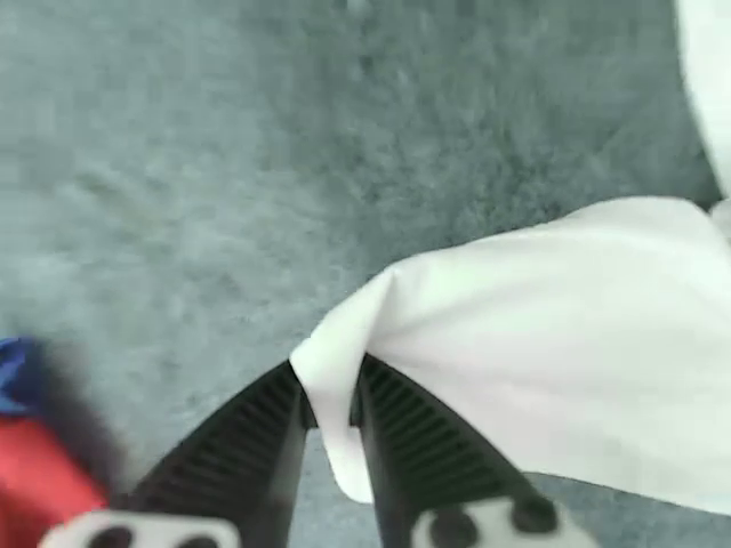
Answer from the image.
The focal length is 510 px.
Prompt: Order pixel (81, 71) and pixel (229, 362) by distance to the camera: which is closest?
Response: pixel (81, 71)

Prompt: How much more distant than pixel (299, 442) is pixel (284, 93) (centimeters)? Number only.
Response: 3.2

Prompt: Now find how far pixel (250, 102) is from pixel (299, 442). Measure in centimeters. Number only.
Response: 9.2

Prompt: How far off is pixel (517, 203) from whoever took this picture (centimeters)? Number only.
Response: 15.8

